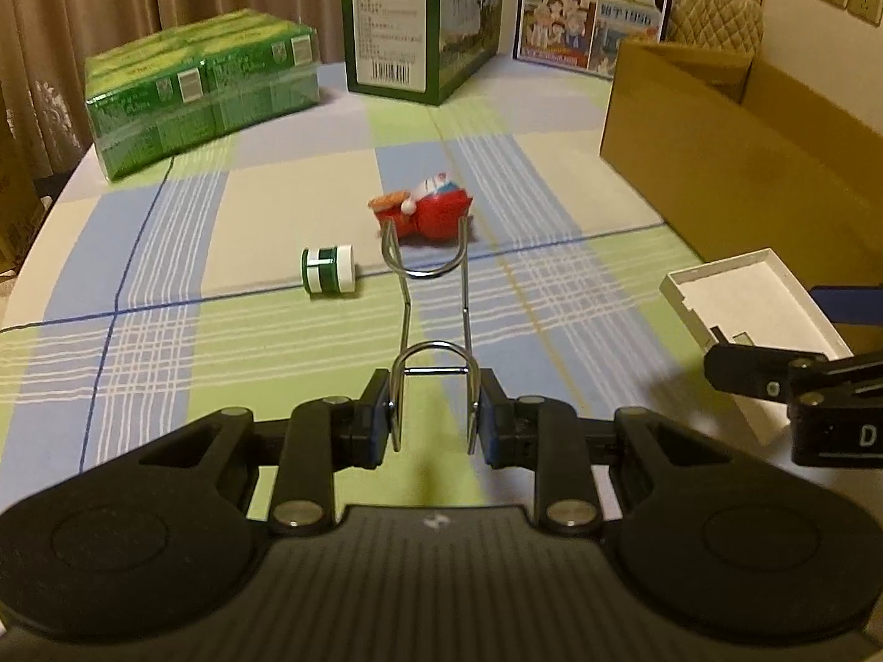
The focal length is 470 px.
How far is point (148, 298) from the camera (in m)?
0.292
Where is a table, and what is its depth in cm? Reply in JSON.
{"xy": [155, 356], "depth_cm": 25.6}
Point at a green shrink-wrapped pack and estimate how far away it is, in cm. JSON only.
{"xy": [199, 100], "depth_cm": 41.7}
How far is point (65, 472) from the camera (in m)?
0.186
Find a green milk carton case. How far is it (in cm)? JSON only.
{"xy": [418, 25], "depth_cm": 46.6}
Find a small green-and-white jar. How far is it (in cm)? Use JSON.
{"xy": [328, 270], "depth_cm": 29.1}
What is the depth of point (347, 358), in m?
0.267
